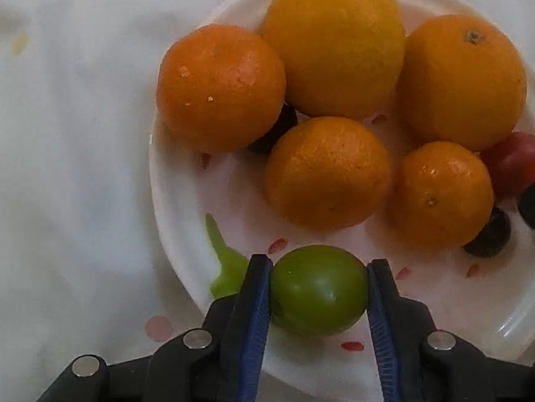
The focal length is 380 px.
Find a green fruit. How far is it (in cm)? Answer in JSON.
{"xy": [320, 284], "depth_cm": 10.7}
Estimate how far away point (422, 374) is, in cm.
7.1
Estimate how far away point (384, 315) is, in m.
0.09
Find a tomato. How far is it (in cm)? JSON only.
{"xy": [507, 157], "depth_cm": 15.7}
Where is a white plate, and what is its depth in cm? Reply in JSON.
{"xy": [500, 301], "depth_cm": 15.2}
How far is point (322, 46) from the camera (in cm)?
12.4
